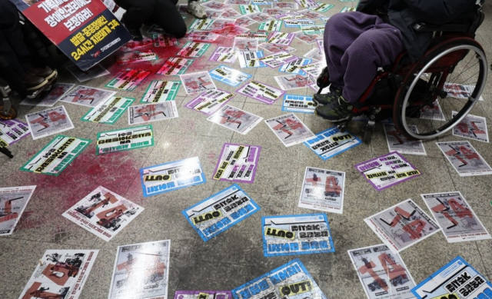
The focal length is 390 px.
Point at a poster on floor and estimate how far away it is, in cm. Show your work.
Position in the image: (103, 213)
Edge pixels: (61, 214), (143, 210)
Apparent size = sqrt((143 - 61)^2 + (214 - 210)^2) = 82 px
Physical size ≈ 37.0 cm
Distance = focal length * physical size / apparent size = 390 * 37.0 / 82 = 176.0 cm
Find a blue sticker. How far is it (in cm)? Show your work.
Position in the image: (221, 211)
Edge pixels: (190, 224), (251, 199)
Apparent size = sqrt((251 - 190)^2 + (224 - 199)^2) = 66 px
Physical size ≈ 30.0 cm
Distance = focal length * physical size / apparent size = 390 * 30.0 / 66 = 177.3 cm
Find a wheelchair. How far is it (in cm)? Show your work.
Position in the image: (426, 84)
Edge pixels: (341, 130), (483, 48)
Apparent size = sqrt((483 - 341)^2 + (130 - 48)^2) = 164 px
Physical size ≈ 84.6 cm
Distance = focal length * physical size / apparent size = 390 * 84.6 / 164 = 201.2 cm
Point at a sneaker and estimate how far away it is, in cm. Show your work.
Position in the image: (335, 110)
Edge pixels: (315, 113), (353, 107)
Apparent size = sqrt((353 - 315)^2 + (113 - 107)^2) = 38 px
Physical size ≈ 20.2 cm
Distance = focal length * physical size / apparent size = 390 * 20.2 / 38 = 207.3 cm
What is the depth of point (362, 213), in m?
1.74
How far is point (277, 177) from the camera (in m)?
1.91
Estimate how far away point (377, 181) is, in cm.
187.6
